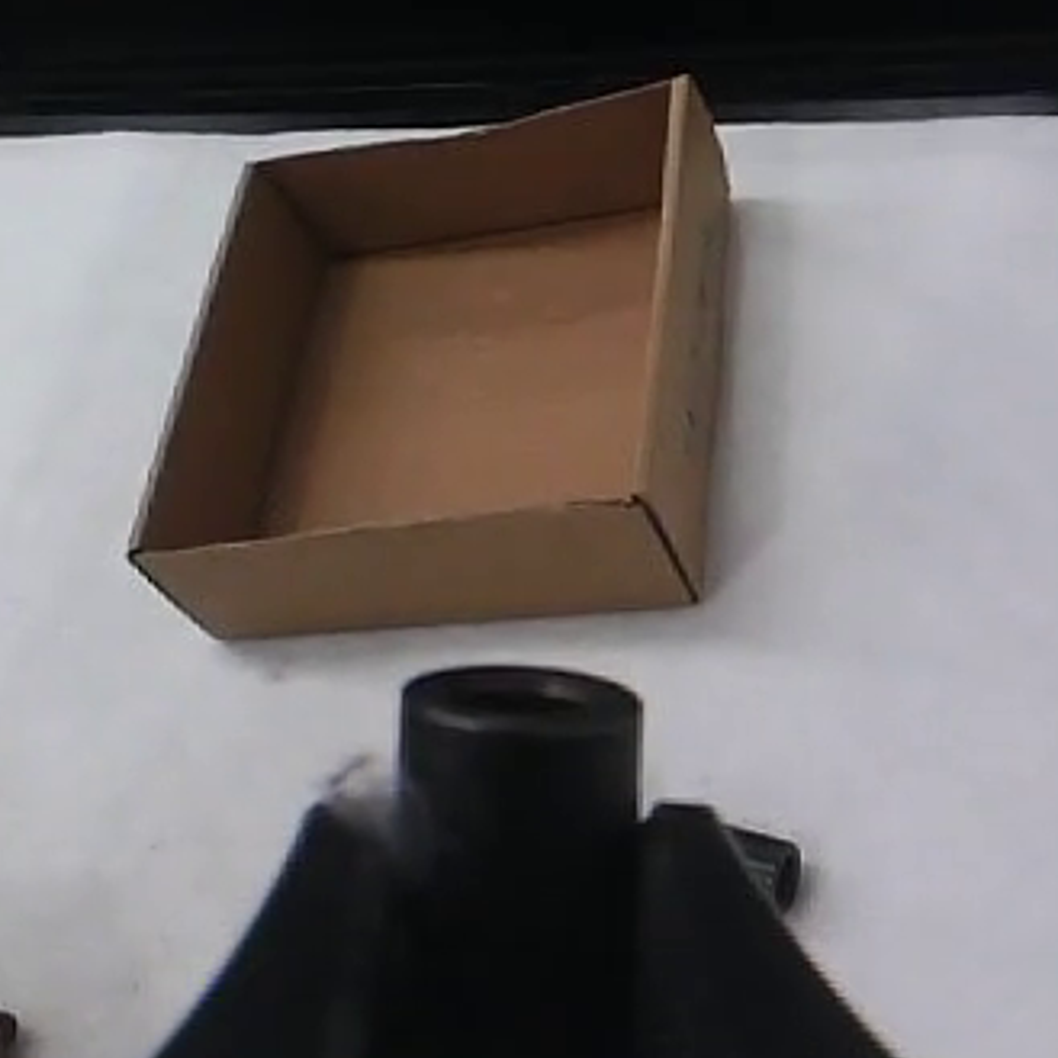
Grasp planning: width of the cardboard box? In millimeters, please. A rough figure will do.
159 mm
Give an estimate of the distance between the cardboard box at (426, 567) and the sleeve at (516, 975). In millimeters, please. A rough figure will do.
298 mm
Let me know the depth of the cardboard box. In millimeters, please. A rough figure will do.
402 mm
